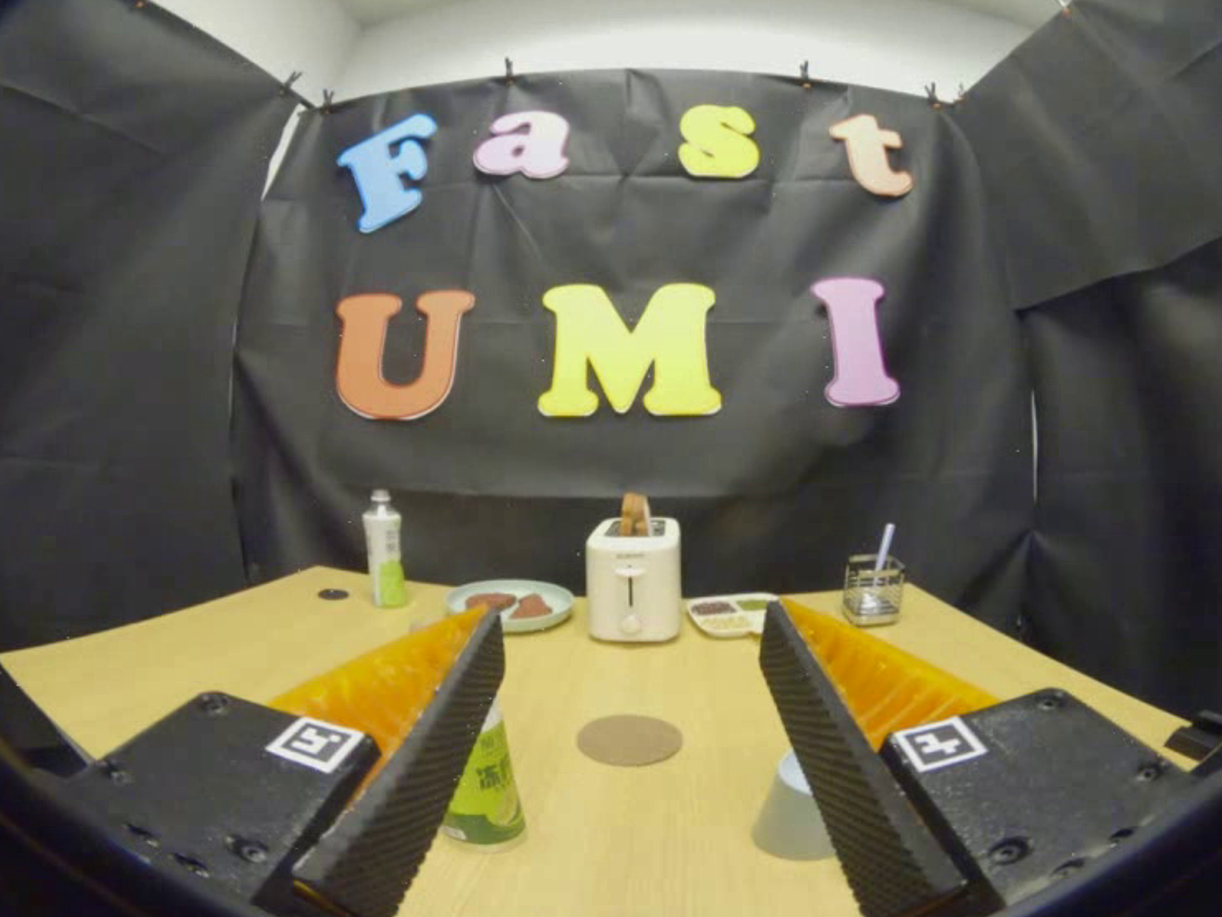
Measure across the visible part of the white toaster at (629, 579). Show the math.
Real span ≈ 12.3 cm
Edge pixels: (586, 579), (680, 579)
Span in pixels = 680 − 586 = 94 px
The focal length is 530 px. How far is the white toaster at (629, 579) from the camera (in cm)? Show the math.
Distance from the camera = focal length × real span ÷ span in pixels = 530 × 12.3 ÷ 94 = 69.4 cm
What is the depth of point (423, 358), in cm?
101.8
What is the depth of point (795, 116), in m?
1.078
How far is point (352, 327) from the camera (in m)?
1.030
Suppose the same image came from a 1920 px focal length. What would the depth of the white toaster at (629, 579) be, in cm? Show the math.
Distance from the camera = focal length × real span ÷ span in pixels = 1920 × 12.3 ÷ 94 = 251.2 cm
